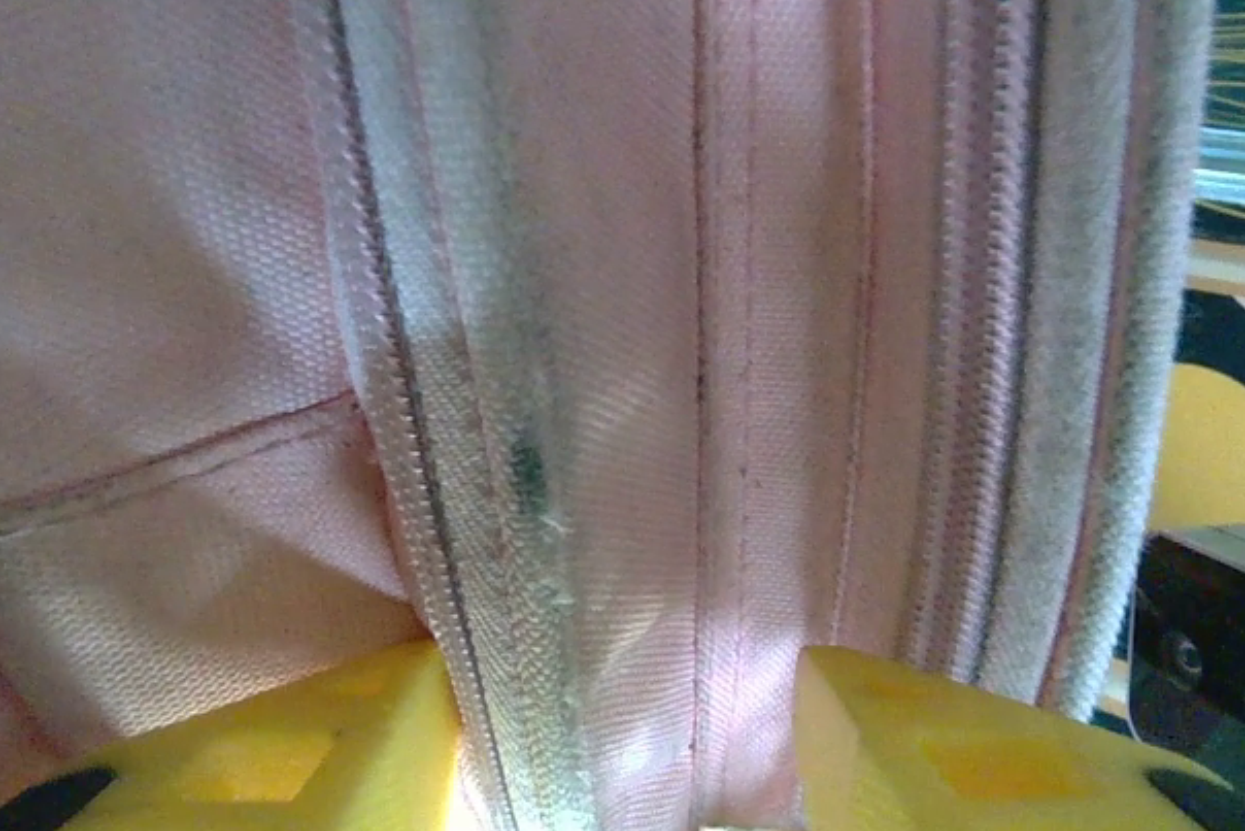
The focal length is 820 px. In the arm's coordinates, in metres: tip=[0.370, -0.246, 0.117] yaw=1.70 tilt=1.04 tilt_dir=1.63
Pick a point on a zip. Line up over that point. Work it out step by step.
Zip: at (407, 380)
Going straight down, the gripper lands at: (622, 683)
Gap right in the image ≈ -0.015 m
Gap up in the image ≈ 0.043 m
Image right, in the arm's axes = (cos(yaw), sin(yaw)) = (cos(1.70), sin(1.70)) = (-0.129, 0.992)
Image up, in the arm's axes = (-sin(yaw), cos(yaw)) = (-0.992, -0.129)
Move = gap right * image right + gap up * image up = -0.015 * (-0.129, 0.992) + 0.043 * (-0.992, -0.129) = (-0.041, -0.020) m
Goal = tip + move = (0.370, -0.246) + (-0.041, -0.020) = (0.329, -0.266) m
Length of the move = sqrt((-0.041)^2 + (-0.020)^2) = 0.046 m
Lined up already (within 0.02 m)? 0.046 >= 0.02, so no
